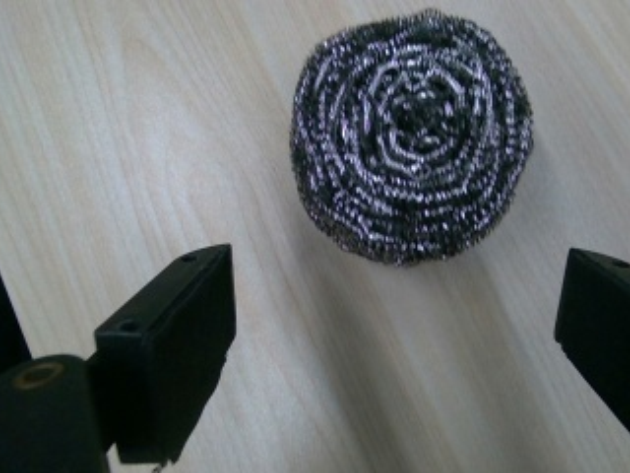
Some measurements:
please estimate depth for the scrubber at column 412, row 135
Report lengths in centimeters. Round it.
around 9cm
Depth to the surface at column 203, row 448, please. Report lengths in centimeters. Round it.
around 13cm
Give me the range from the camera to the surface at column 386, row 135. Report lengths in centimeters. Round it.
around 9cm
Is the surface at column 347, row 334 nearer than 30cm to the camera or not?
yes
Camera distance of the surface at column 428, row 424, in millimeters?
around 122mm
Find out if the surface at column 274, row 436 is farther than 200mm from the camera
no
